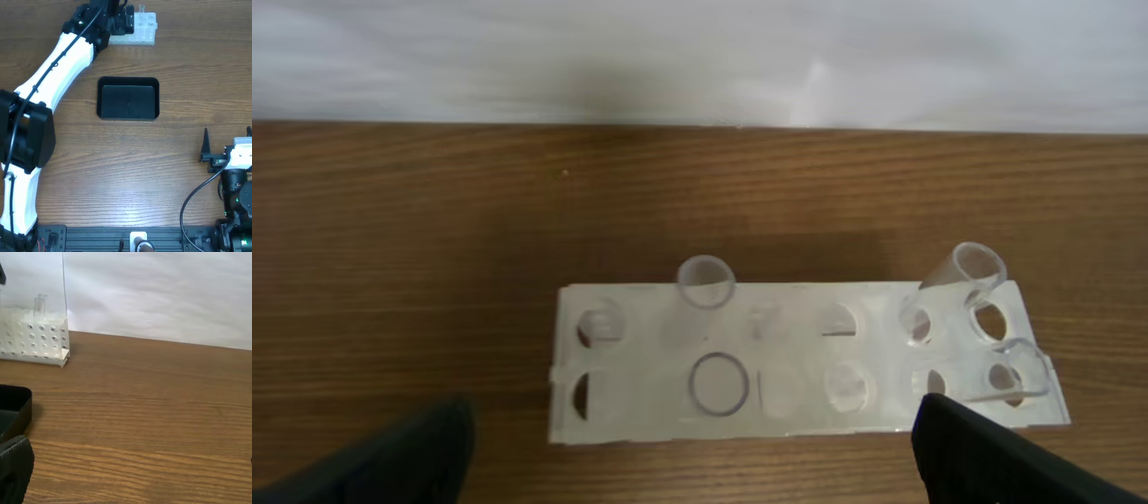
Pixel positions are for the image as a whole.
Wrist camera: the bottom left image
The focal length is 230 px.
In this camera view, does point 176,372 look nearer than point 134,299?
Yes

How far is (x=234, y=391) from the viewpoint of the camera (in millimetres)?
453

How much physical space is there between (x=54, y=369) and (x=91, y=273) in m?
0.258

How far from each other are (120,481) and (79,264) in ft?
1.604

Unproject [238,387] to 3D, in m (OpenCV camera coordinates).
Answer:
(0.237, 0.021, 0.464)

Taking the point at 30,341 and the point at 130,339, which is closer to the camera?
the point at 30,341

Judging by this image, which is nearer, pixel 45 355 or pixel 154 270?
pixel 45 355

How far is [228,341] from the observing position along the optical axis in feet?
2.052

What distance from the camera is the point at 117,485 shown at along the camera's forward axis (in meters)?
0.268

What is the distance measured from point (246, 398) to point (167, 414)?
17.5 centimetres

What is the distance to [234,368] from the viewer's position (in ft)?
1.762

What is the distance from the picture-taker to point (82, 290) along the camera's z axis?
0.582m

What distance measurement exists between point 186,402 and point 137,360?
0.552ft

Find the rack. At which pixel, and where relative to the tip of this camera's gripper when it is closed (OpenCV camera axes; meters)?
(17, 335), offset (-0.218, -0.114, 0.365)

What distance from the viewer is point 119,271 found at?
0.550 metres

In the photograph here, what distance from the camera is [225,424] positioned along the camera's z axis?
14.43 inches

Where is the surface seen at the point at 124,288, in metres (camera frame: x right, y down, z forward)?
(-0.003, -0.223, 0.571)

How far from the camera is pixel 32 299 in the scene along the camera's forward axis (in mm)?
603
